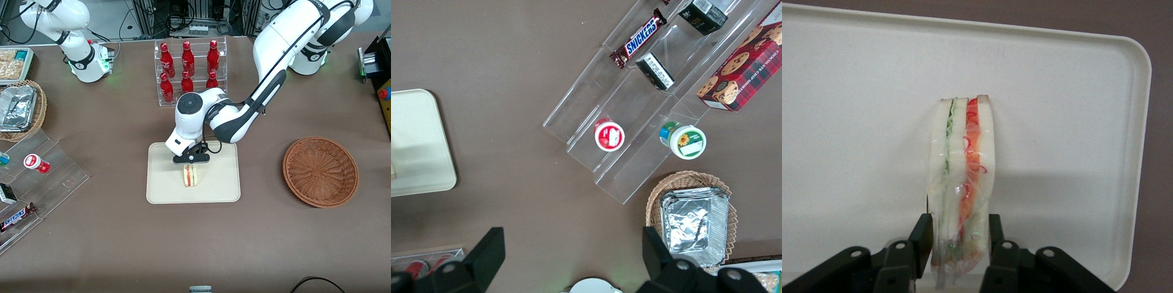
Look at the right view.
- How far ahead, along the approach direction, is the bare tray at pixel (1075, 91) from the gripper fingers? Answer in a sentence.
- In the gripper's forward direction, the gap from the tips to the bare tray at pixel (1075, 91) measures 9.0 cm.
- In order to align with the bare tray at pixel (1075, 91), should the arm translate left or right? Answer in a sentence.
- In this image, the bare tray at pixel (1075, 91) sits on the gripper's right.
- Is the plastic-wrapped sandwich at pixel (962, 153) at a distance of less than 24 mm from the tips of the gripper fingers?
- No
